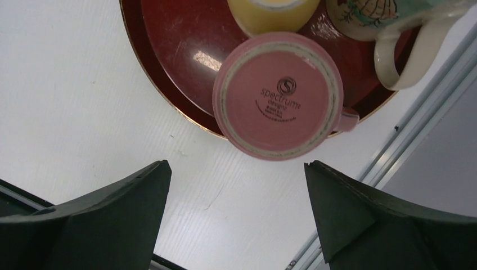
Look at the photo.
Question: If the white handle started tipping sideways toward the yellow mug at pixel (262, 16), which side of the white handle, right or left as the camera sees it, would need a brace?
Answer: left

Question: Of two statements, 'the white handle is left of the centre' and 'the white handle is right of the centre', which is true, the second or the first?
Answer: the second

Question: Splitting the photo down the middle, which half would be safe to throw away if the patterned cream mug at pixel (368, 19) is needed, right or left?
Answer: left

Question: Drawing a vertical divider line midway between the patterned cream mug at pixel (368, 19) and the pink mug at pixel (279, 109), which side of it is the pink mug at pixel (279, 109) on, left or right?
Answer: left

